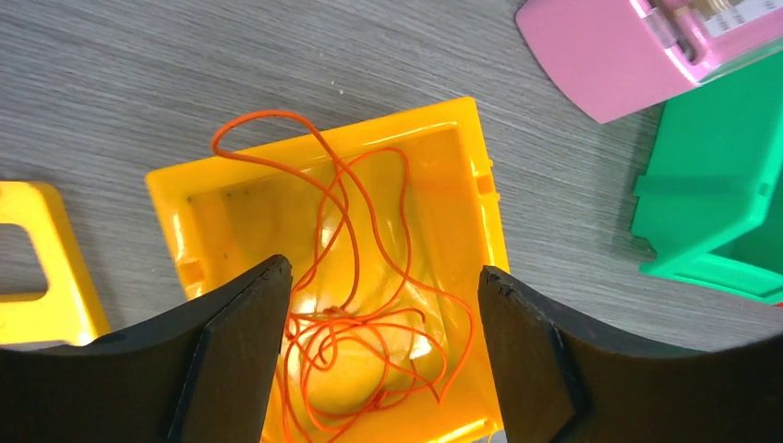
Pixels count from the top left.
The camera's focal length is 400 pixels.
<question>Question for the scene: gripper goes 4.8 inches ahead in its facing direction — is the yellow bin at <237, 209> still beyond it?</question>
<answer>No.</answer>
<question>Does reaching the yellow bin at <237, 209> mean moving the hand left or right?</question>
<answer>Left.</answer>
